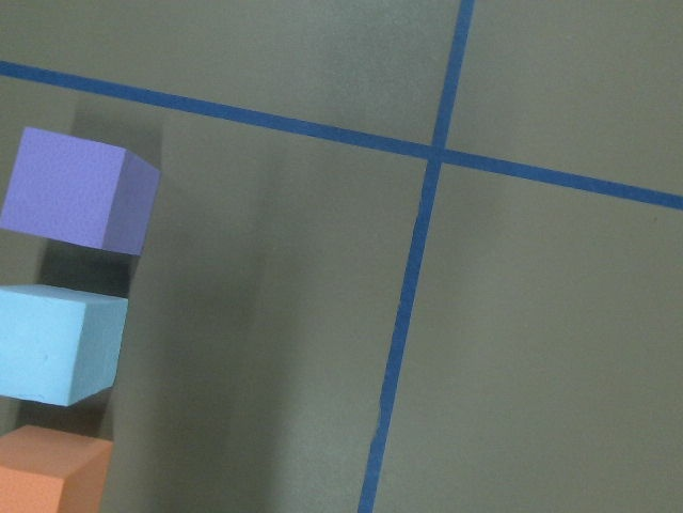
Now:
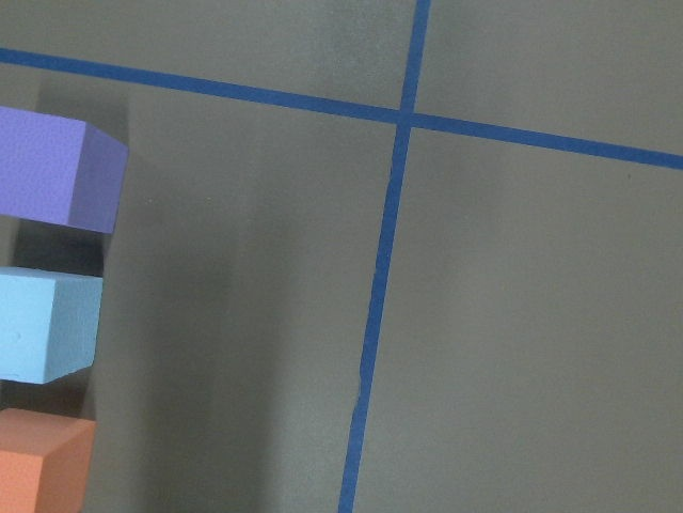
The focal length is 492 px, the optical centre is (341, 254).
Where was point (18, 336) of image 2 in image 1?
[46, 357]
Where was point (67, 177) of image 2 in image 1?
[104, 202]
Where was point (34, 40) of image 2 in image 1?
[73, 60]
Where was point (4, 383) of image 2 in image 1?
[26, 402]
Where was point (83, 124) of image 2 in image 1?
[123, 151]
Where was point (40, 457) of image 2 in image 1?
[59, 479]
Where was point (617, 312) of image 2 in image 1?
[639, 356]
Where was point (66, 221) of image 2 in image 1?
[100, 245]
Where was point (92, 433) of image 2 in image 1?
[109, 454]
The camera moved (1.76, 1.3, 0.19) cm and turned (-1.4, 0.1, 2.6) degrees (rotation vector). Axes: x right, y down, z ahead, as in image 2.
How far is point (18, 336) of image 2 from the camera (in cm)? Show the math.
In image 1: (46, 357)
Lens distortion: small
Corrected for the turn = (46, 357) rotated by (1.4, -0.1, -2.6) degrees = (51, 358)
Shift in x = 51 - 18 = 33 px
Pixels from centre = 51 - 341 = -290 px
Depth = (focal length * move right - pixels from centre * move ahead) / shift = (492 * 1.76 - (-290) * 0.19) / 33 = (865.92 - (-55.1)) / 33 = 921.02 / 33 = 27.9 cm
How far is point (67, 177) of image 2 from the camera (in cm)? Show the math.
In image 1: (104, 202)
Lens distortion: small
Corrected for the turn = (104, 202) rotated by (1.4, -0.1, -2.6) degrees = (100, 201)
Shift in x = 100 - 67 = 33 px
Pixels from centre = 100 - 341 = -241 px
Depth = (focal length * move right - pixels from centre * move ahead) / shift = (492 * 1.76 - (-241) * 0.19) / 33 = (865.92 - (-45.79)) / 33 = 911.71 / 33 = 27.6 cm
